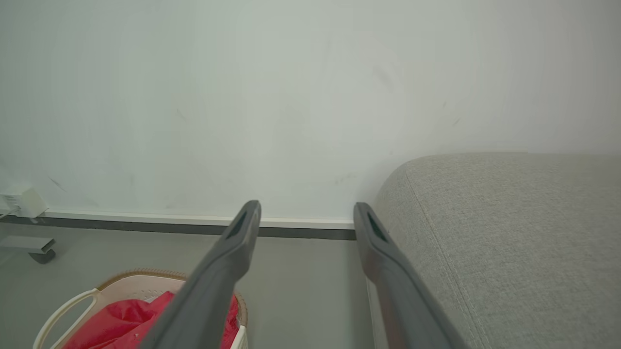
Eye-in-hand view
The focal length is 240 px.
What's the 3D distance the basket at pixel [131, 286] to the seat at pixel [509, 233]? Measure in centimeters. Number only.
59.5
What distance separates the seat at pixel [509, 233] from the camera? Measure in centimeters. Number only.
21.6
Compare the depth of the basket at pixel [131, 286] and the point at [114, 212]. Which is farther?
point at [114, 212]
What's the distance from my viewpoint to the point at [416, 153]? Measure in centimeters. Number only.
51.7
In this image, is the point at [238, 159] over 100 cm away from the camera? True or false?
false
